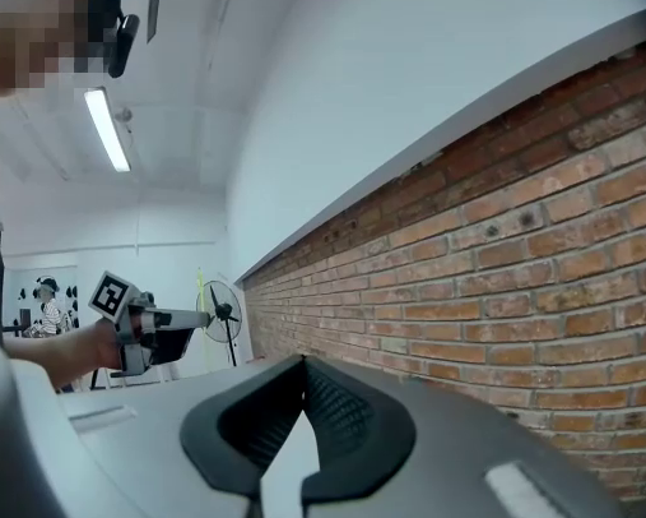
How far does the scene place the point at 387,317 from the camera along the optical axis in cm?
63.6

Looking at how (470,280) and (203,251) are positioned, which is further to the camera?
(203,251)

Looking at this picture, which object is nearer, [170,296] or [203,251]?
[170,296]

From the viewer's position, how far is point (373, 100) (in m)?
0.447

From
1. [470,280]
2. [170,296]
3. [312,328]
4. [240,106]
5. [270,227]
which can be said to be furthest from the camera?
[170,296]

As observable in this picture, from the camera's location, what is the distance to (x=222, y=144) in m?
2.090

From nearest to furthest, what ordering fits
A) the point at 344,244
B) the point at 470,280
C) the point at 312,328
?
the point at 470,280 → the point at 344,244 → the point at 312,328

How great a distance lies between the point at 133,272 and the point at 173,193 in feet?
4.667

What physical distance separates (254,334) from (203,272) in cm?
123.8

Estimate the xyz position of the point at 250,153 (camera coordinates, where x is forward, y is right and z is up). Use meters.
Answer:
(1.549, -0.644, 0.965)

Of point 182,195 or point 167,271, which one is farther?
point 182,195

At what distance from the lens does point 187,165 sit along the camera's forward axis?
2.235 meters

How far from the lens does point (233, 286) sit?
267.3cm

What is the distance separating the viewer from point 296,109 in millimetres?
811

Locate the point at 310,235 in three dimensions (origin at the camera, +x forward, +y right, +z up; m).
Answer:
(1.036, -0.068, 0.129)

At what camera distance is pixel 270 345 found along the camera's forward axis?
177.4cm

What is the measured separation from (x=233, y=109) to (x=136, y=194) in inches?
85.89

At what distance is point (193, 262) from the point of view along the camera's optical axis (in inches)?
99.38

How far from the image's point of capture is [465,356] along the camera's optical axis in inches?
16.38

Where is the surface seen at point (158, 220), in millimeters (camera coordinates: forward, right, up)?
(2351, -2537, 630)

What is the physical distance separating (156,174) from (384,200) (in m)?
3.288

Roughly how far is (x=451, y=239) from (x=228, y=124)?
2.478 meters

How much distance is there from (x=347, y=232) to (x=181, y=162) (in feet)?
9.154
